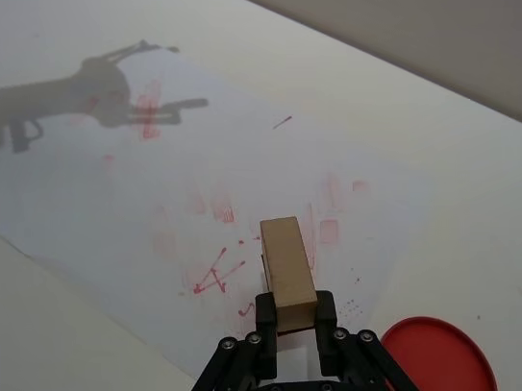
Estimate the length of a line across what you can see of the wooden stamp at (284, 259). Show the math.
Actual size ≈ 5.1 cm
Edges: (276, 218), (300, 329)
Size in pixels = √((300 − 276)² + (329 − 218)²) = 114 px
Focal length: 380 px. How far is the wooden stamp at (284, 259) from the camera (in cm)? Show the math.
Distance from the camera = focal length × actual size ÷ size in pixels = 380 × 5.1 ÷ 114 = 17.0 cm
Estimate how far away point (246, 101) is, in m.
0.313
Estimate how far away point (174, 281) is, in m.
0.230
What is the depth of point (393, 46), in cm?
38.2
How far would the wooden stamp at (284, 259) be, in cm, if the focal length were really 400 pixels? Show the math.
Distance from the camera = focal length × actual size ÷ size in pixels = 400 × 5.1 ÷ 114 = 17.9 cm
